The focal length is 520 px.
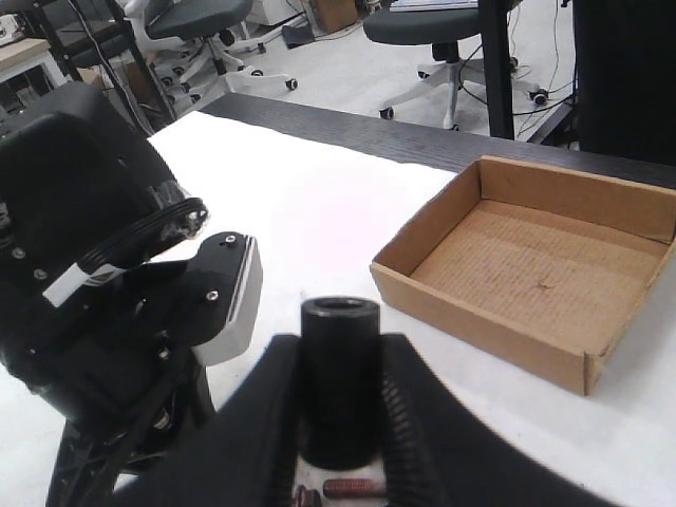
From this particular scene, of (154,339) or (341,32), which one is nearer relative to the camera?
(154,339)

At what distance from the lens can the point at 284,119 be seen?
70.6 centimetres

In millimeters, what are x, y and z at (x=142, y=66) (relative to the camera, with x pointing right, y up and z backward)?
(-778, 647, -2063)

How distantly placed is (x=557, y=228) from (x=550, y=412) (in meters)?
0.158

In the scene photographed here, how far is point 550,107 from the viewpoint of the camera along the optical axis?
72.15 inches

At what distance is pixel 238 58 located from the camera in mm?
3199

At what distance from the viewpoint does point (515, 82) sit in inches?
79.25

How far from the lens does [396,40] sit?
71.68 inches

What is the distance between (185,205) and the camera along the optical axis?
8.68 inches

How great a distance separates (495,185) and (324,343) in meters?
0.364

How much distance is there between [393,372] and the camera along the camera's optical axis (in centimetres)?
9.8

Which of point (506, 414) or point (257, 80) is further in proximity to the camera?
point (257, 80)

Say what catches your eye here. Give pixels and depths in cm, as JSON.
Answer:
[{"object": "upright black sleeve", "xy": [339, 350], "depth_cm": 10.4}, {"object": "cardboard box", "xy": [544, 269], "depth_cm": 37.4}]

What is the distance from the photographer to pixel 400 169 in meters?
0.532

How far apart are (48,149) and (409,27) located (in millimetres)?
1727

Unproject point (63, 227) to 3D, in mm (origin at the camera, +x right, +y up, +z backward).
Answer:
(-107, 1, -203)

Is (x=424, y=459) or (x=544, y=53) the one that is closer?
(x=424, y=459)

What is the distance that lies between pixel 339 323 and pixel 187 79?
10.792 ft
